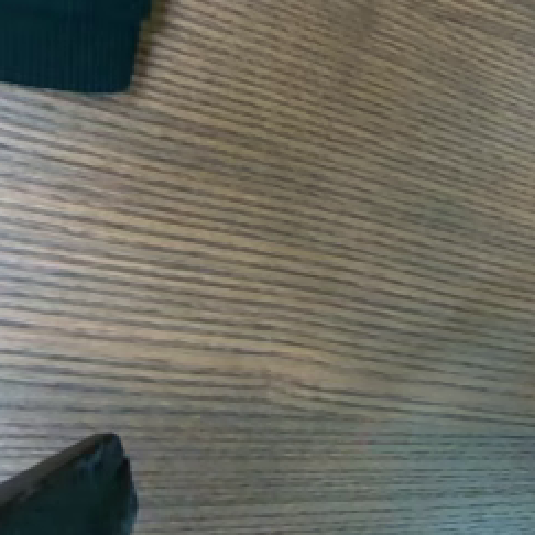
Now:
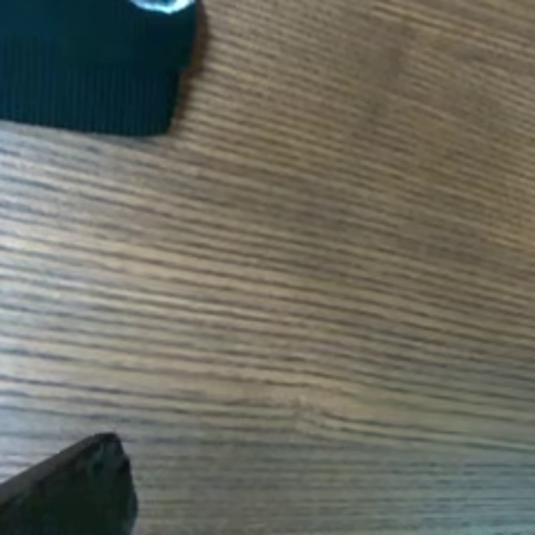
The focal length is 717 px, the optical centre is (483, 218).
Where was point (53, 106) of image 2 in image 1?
[5, 60]
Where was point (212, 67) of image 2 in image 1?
[175, 22]
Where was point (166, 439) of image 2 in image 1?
[132, 409]
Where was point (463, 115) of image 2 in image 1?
[438, 78]
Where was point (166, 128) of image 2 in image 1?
[125, 86]
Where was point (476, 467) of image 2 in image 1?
[452, 438]
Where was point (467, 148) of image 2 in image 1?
[443, 112]
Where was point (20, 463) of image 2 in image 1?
out of view
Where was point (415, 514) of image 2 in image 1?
[389, 484]
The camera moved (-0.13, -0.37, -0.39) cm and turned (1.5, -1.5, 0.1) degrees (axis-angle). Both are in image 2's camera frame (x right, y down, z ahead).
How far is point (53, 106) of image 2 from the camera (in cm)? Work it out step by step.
In image 1: (5, 60)
Lens distortion: too large to triangulate
Depth by eye ≈ 13.4 cm
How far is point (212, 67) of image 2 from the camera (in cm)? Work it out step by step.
In image 1: (175, 22)
Lens distortion: small
With the camera's turn undone = (175, 22) rotated by (-1.5, 1.5, -0.1) degrees = (199, 45)
Disparity in y = 45 - 67 = -22 px
Pixels from centre = 45 - 218 = -173 px
Depth = (focal length × move down - pixels from centre × move ahead) / disparity = (717 × (-0.37) - (-173) × (-0.39)) / (-22) = (-265.29 - 67.47) / (-22) = -332.76 / (-22) = 15.1 cm
